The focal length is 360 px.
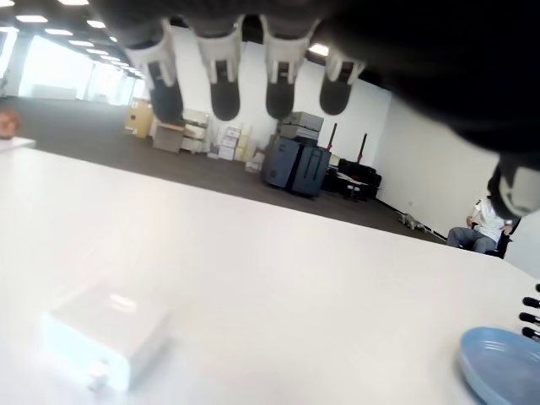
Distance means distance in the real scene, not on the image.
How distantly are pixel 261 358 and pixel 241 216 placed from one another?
37.3cm

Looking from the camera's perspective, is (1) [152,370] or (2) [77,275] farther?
(2) [77,275]

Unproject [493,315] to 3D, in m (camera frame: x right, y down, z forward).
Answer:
(0.338, 0.171, 0.415)

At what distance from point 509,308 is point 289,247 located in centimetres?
40.7

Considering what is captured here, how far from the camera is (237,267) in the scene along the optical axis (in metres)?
0.38

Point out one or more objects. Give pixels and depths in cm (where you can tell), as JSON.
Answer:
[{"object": "charger", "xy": [106, 332]}, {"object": "plate", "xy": [499, 364], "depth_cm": 25.1}]

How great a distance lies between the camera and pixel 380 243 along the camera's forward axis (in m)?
0.68

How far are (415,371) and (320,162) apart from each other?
16.224 ft

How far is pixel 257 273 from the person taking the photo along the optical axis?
0.38 m

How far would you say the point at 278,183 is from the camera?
17.016 ft

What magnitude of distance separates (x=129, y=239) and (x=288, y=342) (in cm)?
21.3

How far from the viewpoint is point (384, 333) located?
1.011 ft

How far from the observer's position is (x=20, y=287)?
0.664ft

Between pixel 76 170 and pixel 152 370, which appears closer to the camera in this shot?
pixel 152 370

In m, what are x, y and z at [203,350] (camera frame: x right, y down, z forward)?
(-0.044, 0.100, 0.220)

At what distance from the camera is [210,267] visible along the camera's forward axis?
1.171 feet

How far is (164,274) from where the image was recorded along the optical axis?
31.2 cm

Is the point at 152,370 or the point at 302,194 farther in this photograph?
the point at 302,194
